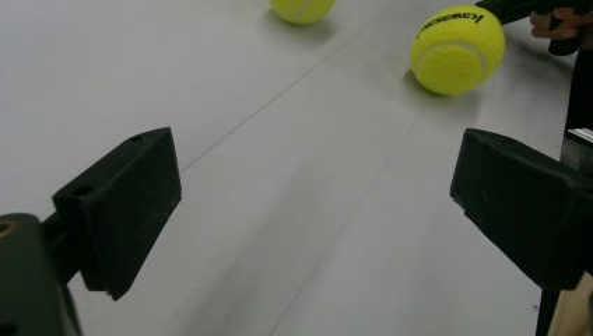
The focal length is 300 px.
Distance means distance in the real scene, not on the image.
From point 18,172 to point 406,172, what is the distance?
8.70 inches

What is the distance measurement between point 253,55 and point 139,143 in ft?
0.62

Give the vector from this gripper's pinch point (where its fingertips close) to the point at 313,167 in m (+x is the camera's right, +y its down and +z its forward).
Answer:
(0.006, 0.004, 0.084)

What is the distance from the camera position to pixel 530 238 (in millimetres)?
70

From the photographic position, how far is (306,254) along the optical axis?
6.22 inches

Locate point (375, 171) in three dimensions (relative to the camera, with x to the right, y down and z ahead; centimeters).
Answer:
(5.2, 0.2, 19.8)

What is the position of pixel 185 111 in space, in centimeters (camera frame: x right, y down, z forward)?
(-7.3, -3.7, 19.9)

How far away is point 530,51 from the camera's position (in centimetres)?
34.6

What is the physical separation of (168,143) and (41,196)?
11.3cm

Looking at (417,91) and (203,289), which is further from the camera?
(417,91)

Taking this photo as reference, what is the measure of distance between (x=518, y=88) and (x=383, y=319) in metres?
0.27

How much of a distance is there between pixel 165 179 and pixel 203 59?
0.18 metres

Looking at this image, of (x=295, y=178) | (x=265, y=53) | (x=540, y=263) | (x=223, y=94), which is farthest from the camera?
(x=265, y=53)

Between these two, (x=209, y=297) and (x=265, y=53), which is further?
(x=265, y=53)

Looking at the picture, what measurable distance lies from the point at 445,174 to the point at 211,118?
0.533 feet

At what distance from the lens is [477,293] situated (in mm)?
162

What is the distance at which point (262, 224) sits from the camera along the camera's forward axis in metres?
0.16

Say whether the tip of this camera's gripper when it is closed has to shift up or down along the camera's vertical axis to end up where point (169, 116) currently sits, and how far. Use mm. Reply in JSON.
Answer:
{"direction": "up", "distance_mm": 28}

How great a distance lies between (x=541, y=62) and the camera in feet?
1.09

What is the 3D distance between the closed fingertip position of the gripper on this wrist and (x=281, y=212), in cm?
6.9

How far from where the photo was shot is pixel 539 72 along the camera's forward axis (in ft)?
1.05

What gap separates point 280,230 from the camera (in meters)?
0.16

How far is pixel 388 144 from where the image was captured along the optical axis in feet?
0.70

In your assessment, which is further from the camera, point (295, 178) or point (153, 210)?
point (295, 178)

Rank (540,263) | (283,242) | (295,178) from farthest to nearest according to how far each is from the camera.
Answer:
(295,178), (283,242), (540,263)

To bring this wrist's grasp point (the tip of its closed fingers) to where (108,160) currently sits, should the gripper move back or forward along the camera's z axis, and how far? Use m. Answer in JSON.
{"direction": "back", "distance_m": 0.037}

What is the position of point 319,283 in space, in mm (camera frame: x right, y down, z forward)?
(11, 57, 151)
